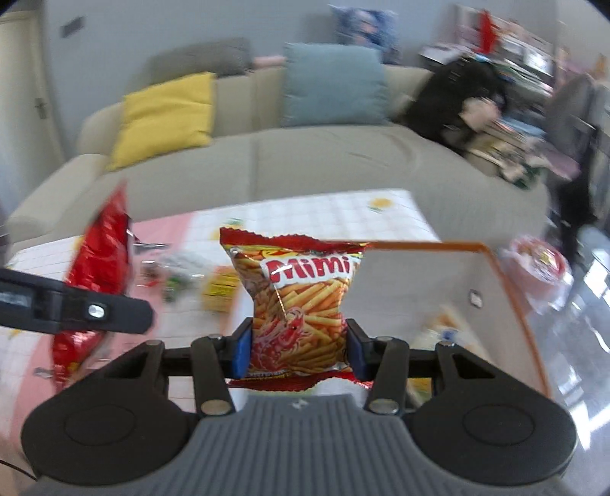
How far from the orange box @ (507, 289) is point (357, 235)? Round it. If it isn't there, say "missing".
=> 31 cm
